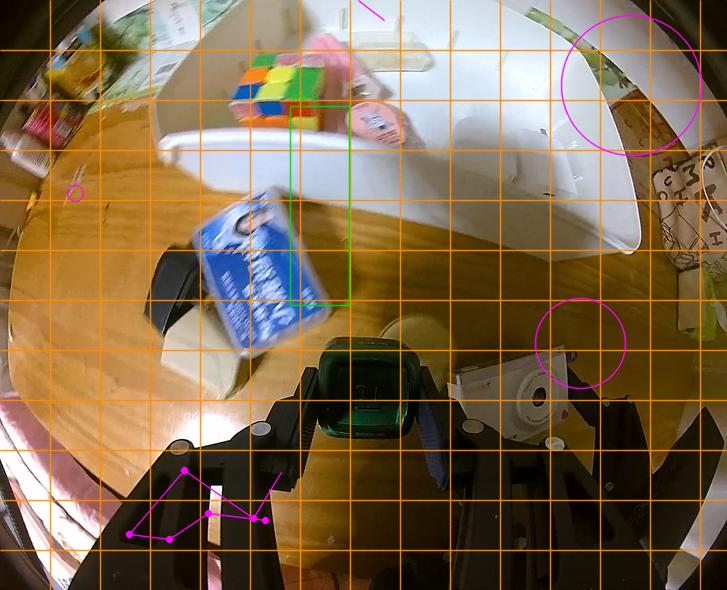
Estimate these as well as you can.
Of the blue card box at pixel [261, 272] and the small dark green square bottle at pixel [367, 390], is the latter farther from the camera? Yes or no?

no

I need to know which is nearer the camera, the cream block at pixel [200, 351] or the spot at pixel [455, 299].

the cream block at pixel [200, 351]

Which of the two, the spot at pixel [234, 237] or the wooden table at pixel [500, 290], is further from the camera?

the wooden table at pixel [500, 290]

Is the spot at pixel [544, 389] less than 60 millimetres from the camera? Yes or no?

no

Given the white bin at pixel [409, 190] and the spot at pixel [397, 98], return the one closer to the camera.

the white bin at pixel [409, 190]

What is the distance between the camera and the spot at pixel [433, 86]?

193 millimetres

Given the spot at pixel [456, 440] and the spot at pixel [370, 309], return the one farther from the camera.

the spot at pixel [370, 309]

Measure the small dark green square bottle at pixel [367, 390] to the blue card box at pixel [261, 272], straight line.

88 millimetres

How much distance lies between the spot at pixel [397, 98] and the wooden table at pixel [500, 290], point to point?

180 millimetres

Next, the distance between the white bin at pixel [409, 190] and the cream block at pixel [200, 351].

152 millimetres

